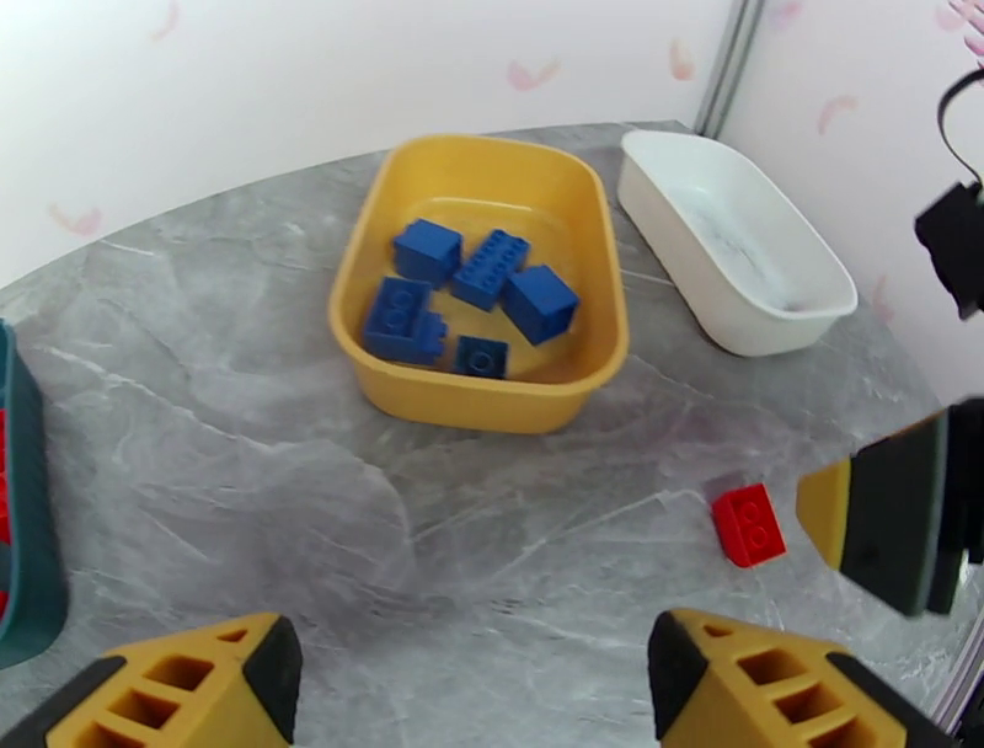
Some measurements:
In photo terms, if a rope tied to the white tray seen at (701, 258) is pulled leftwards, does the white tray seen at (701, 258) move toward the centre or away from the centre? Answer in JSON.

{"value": "toward the centre"}

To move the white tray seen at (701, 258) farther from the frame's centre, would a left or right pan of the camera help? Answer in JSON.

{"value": "left"}

